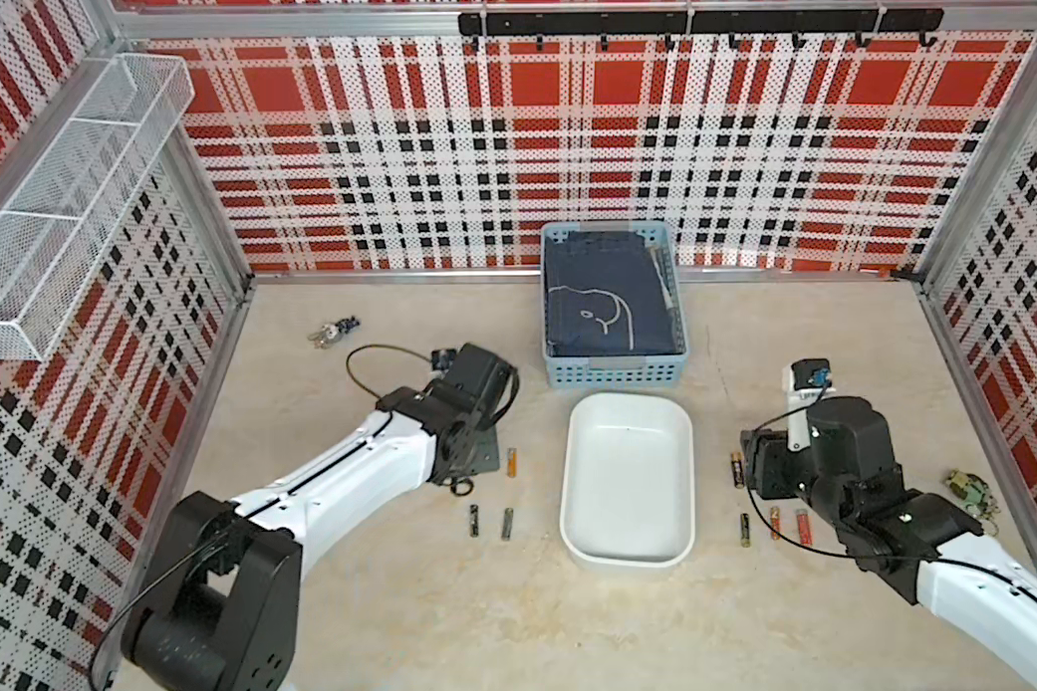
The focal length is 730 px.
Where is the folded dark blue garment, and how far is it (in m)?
(608, 292), 1.097 m
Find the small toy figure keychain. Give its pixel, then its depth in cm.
(322, 337), 113.0 cm
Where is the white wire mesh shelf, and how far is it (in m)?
(21, 285), 0.707 m
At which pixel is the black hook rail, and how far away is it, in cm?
(866, 19), 90.1 cm
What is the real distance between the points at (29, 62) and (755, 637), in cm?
104.0
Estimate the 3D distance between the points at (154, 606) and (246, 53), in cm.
75.8
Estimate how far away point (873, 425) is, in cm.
62.1
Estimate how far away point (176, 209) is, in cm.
110.0
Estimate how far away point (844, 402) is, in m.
0.666
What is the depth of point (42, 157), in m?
0.755
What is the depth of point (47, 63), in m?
0.819
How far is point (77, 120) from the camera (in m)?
0.811
